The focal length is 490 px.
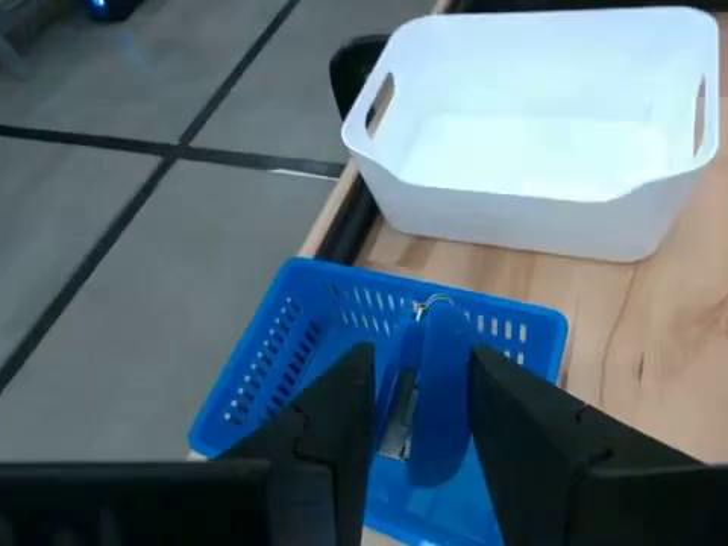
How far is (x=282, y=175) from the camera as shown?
5.579 ft

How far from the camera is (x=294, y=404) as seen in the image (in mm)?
75

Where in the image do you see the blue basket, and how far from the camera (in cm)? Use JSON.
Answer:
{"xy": [272, 381], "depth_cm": 27.2}

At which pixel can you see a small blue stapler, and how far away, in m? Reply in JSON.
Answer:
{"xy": [436, 398], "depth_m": 0.097}

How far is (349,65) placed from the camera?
42.9cm

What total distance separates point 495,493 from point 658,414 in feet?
0.64

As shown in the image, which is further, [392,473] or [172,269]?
[172,269]

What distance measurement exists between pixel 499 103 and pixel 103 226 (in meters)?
1.77

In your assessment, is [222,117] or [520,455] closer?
[520,455]

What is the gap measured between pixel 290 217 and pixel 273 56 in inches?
39.37

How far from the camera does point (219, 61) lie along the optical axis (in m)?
2.29

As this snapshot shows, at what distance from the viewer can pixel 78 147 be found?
215.6 cm

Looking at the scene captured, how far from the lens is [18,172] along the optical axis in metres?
2.16

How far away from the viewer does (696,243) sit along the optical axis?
282 mm

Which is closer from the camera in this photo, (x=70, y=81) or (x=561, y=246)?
(x=561, y=246)

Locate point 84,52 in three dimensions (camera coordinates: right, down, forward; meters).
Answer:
(-1.529, -1.207, 2.724)

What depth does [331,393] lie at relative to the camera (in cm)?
7.9

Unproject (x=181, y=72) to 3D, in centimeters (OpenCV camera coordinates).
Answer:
(-85.3, -94.0, 232.4)

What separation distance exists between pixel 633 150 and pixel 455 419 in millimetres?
300
